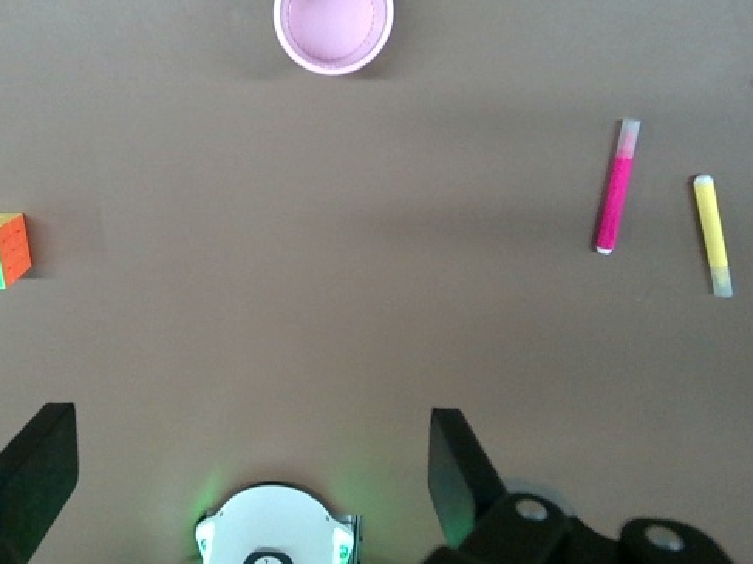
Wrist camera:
Operator: From the fingertips, how would one move along the gripper's axes to arrive at the pink cup at (282, 14) (m)?
Robot: The pink cup at (282, 14) is 0.003 metres right, 0.193 metres up and 0.317 metres forward.
